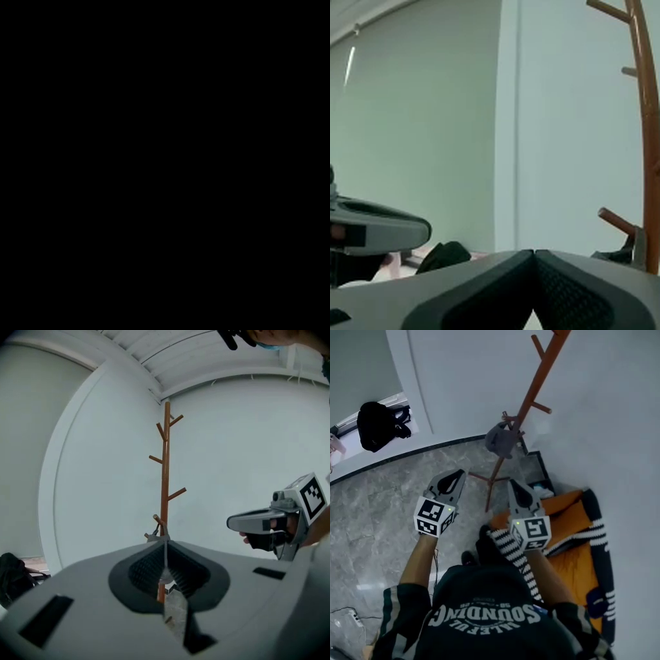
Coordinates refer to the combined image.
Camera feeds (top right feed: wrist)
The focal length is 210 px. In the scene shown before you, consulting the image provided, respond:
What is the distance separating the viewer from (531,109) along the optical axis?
0.786m

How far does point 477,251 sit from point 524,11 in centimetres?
113.7

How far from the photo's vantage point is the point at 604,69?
2.126 feet

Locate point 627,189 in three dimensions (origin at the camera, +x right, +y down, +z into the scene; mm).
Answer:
(456, 94, 637)

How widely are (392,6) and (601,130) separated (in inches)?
63.64

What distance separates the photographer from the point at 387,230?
0.168 metres

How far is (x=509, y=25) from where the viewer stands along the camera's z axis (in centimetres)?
80.5

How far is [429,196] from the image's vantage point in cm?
112.1

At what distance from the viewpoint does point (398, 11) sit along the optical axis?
1.237 meters

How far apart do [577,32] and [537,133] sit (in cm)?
44.2

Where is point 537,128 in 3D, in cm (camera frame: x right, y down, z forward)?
(16.0, -14.0, 78.1)

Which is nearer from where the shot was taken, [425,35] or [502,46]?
[502,46]

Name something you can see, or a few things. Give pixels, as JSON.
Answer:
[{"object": "stand", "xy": [649, 111]}]

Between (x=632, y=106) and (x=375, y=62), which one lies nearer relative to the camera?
(x=632, y=106)

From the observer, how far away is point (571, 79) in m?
0.707

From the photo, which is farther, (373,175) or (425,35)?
(373,175)

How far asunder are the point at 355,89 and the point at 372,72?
0.714ft

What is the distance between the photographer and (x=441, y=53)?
3.478 ft
